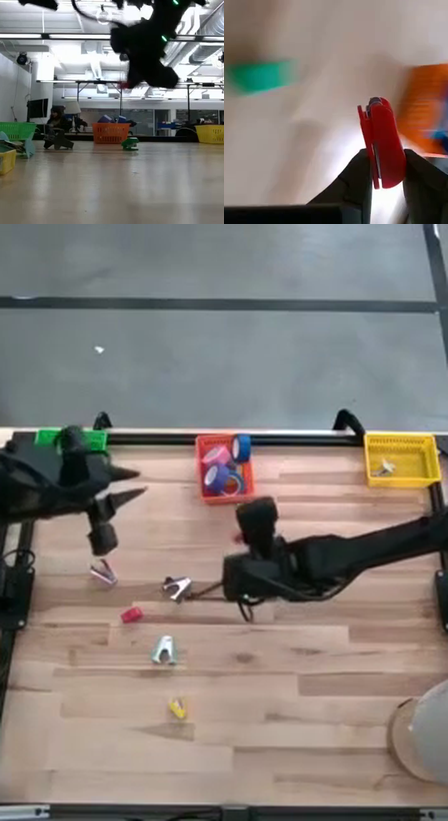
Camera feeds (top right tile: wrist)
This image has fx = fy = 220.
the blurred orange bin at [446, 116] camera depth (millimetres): 266
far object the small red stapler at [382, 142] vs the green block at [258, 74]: green block
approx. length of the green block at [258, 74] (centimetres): 4.4
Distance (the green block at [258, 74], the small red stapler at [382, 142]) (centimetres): 9.4
